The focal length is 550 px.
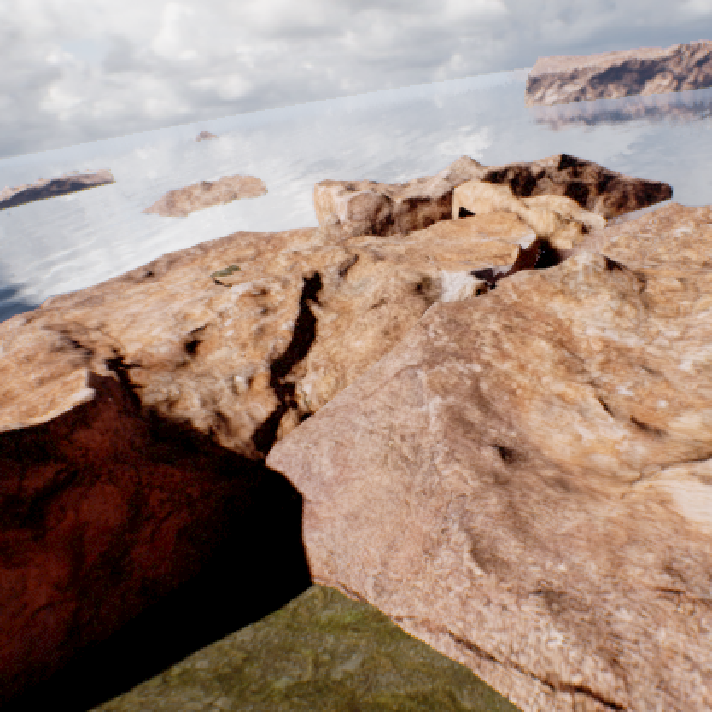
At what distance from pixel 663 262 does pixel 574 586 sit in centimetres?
3149

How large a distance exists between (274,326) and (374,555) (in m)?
21.4

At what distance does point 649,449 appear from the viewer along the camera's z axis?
2146 cm

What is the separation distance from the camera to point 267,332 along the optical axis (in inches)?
1528

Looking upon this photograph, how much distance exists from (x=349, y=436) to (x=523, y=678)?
47.3ft

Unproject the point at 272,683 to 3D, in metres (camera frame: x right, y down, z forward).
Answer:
(-2.13, 8.73, 15.91)

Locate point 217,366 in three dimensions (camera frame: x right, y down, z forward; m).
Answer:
(-8.73, 0.47, 36.77)

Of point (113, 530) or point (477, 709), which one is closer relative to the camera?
point (477, 709)

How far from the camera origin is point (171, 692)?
15.7 m

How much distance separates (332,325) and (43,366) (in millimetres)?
17799

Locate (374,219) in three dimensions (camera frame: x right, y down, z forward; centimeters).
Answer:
(258, -1752, 6818)

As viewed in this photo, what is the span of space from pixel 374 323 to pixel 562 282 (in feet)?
42.3

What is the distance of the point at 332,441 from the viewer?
91.4ft

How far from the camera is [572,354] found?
93.3ft

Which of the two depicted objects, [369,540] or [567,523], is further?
[369,540]

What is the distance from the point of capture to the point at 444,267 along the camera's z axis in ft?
131

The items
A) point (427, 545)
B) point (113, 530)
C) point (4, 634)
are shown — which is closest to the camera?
point (4, 634)

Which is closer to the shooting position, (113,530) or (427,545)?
(427,545)

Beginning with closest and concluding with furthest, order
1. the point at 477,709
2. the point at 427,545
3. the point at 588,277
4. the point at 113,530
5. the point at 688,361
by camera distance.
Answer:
the point at 477,709 < the point at 427,545 < the point at 113,530 < the point at 688,361 < the point at 588,277

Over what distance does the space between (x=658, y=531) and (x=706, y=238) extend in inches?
1284

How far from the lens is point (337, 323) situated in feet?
133

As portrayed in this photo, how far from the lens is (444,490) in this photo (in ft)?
68.5

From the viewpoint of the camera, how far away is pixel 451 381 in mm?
26232
